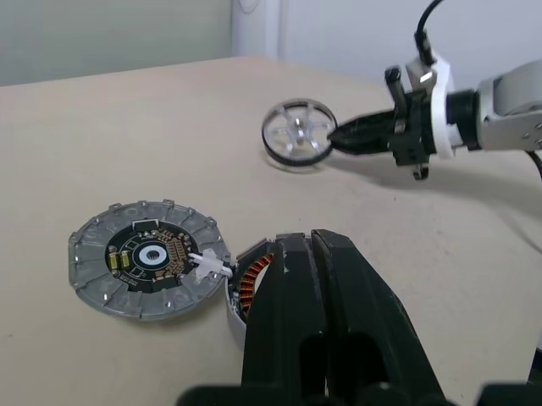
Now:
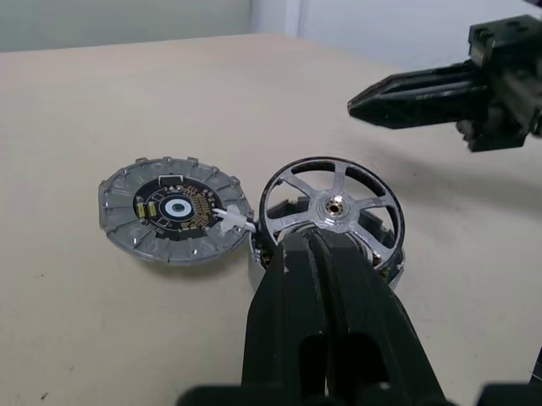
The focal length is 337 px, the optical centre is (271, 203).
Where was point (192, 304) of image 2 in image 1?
[167, 360]
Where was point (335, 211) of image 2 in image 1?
hidden
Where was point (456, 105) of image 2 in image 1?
moved
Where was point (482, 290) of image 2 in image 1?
[467, 320]
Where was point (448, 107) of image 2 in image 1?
moved
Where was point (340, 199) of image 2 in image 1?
hidden
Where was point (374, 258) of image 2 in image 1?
hidden
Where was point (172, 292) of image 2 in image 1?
[146, 347]
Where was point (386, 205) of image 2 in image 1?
moved
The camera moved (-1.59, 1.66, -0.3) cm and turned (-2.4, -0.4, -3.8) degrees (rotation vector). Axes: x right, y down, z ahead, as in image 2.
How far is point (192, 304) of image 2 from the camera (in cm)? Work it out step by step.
In image 1: (167, 360)
Lens distortion: small
With the camera's turn undone = (167, 360) rotated by (2.4, 0.4, 3.8) degrees = (162, 336)
Disparity in y = 336 − 304 = 32 px
Pixels from centre = 336 − 203 = 133 px
Depth = (focal length × move down − pixels from centre × move ahead) ÷ disparity = (337 × 1.66 − 133 × (-0.3)) ÷ 32 = (559.42 − (-39.9)) ÷ 32 = 599.32 ÷ 32 = 18.7 cm
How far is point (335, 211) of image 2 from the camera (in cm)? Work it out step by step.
In image 1: hidden, so can't triangulate
Depth by eye ≈ 15.6 cm
